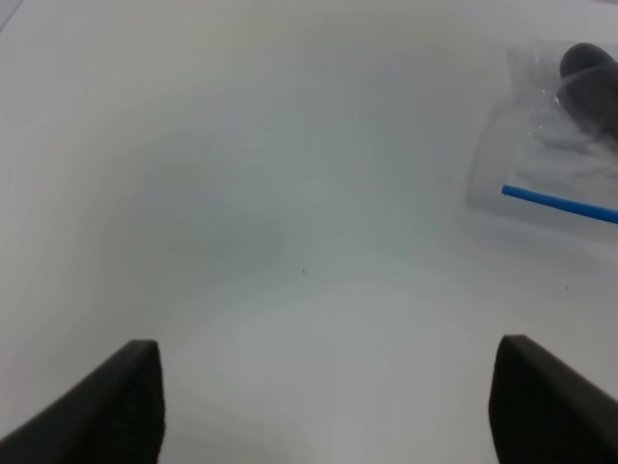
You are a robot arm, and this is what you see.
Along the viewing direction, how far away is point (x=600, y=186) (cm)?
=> 47.1 centimeters, roughly.
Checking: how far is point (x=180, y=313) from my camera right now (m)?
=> Approximately 0.373 meters.
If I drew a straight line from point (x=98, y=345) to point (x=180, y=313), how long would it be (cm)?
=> About 5.1 centimeters apart.
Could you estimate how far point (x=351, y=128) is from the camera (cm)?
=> 48.3 centimeters.
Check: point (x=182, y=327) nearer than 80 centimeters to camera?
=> yep
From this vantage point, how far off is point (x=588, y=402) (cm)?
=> Approximately 9.4 centimeters.
